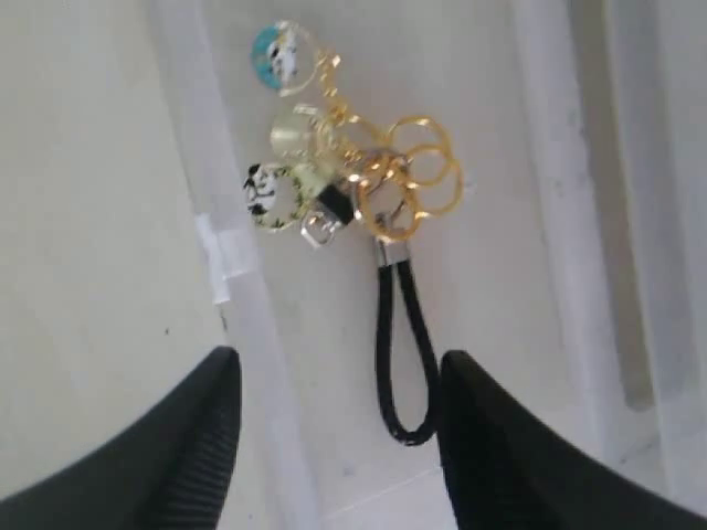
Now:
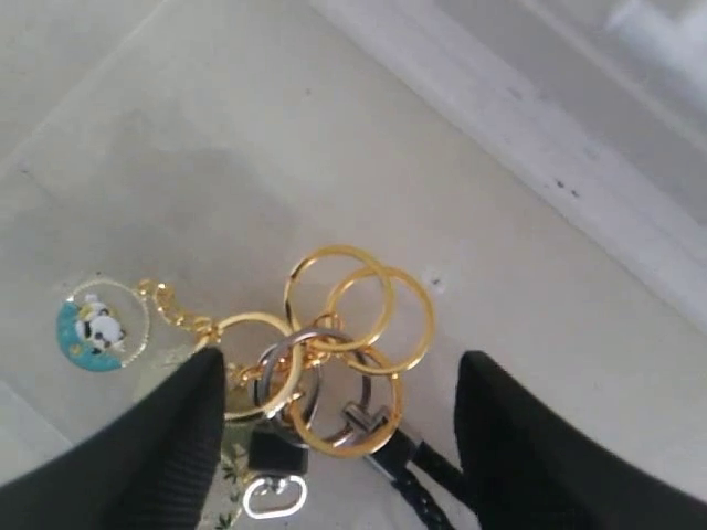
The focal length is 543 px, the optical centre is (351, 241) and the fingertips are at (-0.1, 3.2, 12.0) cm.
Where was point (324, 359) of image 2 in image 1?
[392, 178]
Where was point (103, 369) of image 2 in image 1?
[268, 84]
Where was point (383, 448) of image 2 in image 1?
[389, 245]
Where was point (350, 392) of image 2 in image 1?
[391, 206]
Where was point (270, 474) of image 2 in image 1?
[327, 212]
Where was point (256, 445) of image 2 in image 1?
[326, 192]
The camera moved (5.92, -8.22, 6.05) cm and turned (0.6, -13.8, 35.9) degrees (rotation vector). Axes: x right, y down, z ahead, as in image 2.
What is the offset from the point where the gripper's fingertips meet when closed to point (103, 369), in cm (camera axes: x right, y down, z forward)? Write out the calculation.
Same point in image 1: (268, 84)
Lens distortion: small
With the camera's turn undone = (268, 84) rotated by (-0.6, 13.8, -35.9) degrees = (319, 131)
Shift in y = 131 - 369 = -238 px
Pixels from centre = 131 - 241 = -110 px
Depth = (focal length × move down - pixels from centre × move ahead) / shift = (543 × (-8.22) - (-110) × 6.05) / (-238) = (-4463.46 - (-665.5)) / (-238) = -3797.96 / (-238) = 16.0 cm
Right of the camera = (x - centre x) × depth / focal length = (103 - 351) × 16.0 / 543 = -7.3 cm
Down from the camera = (y - centre y) × depth / focal length = (369 - 241) × 16.0 / 543 = 3.8 cm
Offset = (right, down, depth) - fingertips = (-7.3, 3.8, 16.0) - (-0.1, 3.2, 12.0) = (-7.2, 0.6, 4.0) cm
If I closed now, would that point be between the fingertips? no
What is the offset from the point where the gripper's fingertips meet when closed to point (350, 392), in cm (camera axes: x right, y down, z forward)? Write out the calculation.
Same point in image 1: (391, 206)
Lens distortion: small
With the camera's turn undone = (391, 206) rotated by (-0.6, 13.8, -35.9) degrees = (490, 152)
Shift in y = 152 - 392 = -240 px
Pixels from centre = 152 - 241 = -89 px
Depth = (focal length × move down - pixels from centre × move ahead) / shift = (543 × (-8.22) - (-89) × 6.05) / (-240) = (-4463.46 - (-538.45)) / (-240) = -3925.01 / (-240) = 16.4 cm
Right of the camera = (x - centre x) × depth / focal length = (350 - 351) × 16.4 / 543 = 0.0 cm
Down from the camera = (y - centre y) × depth / focal length = (392 - 241) × 16.4 / 543 = 4.6 cm
Offset = (right, down, depth) - fingertips = (0.0, 4.6, 16.4) - (-0.1, 3.2, 12.0) = (0.1, 1.4, 4.4) cm
If I closed now, would that point be between the fingertips? no
